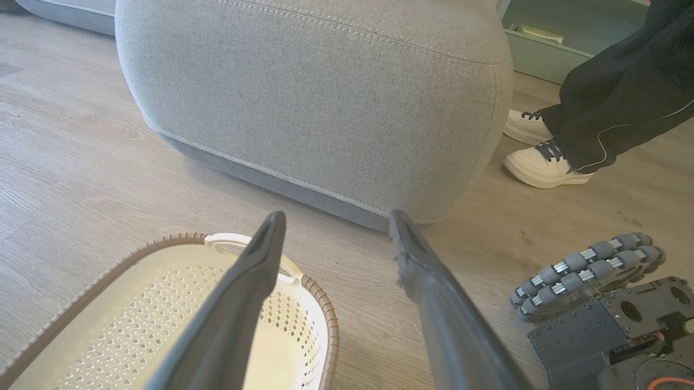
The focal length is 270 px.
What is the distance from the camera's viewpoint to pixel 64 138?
0.57 m

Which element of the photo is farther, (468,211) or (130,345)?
(468,211)

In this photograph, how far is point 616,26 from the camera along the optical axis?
1185 mm

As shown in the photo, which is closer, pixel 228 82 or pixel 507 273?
pixel 228 82

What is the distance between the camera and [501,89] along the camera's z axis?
285 mm

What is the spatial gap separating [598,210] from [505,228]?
12.96 inches

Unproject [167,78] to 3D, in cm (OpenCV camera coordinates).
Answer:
(-24.8, -15.3, 36.6)

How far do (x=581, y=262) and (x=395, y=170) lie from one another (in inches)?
9.88

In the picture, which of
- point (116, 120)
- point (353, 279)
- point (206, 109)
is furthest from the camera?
point (116, 120)

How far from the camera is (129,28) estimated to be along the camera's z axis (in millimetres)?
341

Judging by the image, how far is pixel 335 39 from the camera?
10.97 inches

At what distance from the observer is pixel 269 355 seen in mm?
319

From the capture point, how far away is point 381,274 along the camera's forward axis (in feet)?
1.47

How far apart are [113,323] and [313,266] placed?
0.847 ft

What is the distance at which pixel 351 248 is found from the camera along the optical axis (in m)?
0.48

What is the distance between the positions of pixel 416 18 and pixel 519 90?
118.4cm

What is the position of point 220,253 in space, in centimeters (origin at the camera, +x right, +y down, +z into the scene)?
(-13.5, 7.3, 28.9)

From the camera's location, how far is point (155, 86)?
38.2 centimetres

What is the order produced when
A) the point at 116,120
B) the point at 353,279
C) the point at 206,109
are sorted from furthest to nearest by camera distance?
the point at 116,120
the point at 353,279
the point at 206,109

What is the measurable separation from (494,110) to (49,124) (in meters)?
0.92

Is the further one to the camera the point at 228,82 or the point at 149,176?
the point at 149,176

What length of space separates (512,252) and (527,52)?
1.27m

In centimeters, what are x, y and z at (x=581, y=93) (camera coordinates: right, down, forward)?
(60.1, -23.9, 65.0)
